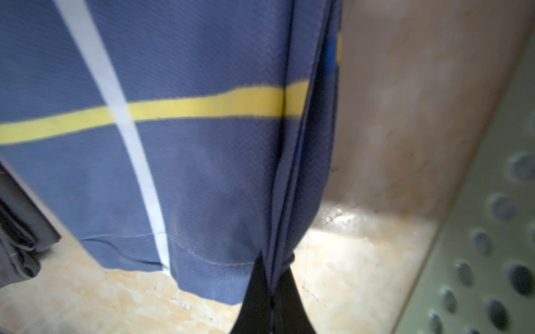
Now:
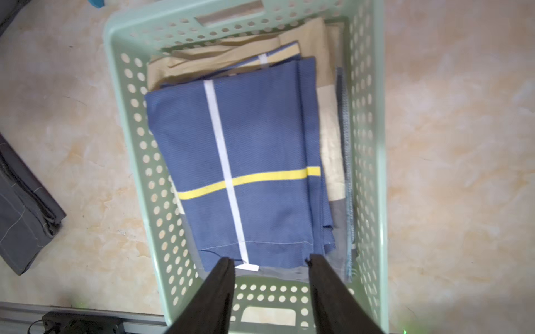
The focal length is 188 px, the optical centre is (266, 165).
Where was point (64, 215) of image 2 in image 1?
[57, 236]
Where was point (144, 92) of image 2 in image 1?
out of view
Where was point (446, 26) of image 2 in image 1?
out of view
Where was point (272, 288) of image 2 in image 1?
out of view
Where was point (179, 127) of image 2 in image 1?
out of view
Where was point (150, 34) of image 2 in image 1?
out of view
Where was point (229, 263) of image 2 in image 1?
on the gripper
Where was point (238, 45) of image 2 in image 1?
out of view
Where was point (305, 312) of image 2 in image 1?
out of view
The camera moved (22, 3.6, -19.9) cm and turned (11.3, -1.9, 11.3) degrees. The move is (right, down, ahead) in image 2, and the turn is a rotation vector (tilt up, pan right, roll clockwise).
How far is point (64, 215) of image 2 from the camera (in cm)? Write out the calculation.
Match in image 1: (57, 236)
Lens distortion: small
With the camera's turn undone = (57, 236) rotated by (-11.3, 1.9, -11.3) degrees = (69, 323)
Shift in y = 323 − 215 = 108 px
Pixels from centre = 323 − 165 = 158 px
Depth = (focal length × move down − pixels from centre × move ahead) ÷ shift = (188 × 3.6 − 158 × (-19.9)) ÷ 108 = (676.8 − (-3144.2)) ÷ 108 = 3821 ÷ 108 = 35.4 cm
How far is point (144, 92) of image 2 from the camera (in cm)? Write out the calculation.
Match in image 1: out of view, so can't triangulate
Depth ≈ 21.8 cm
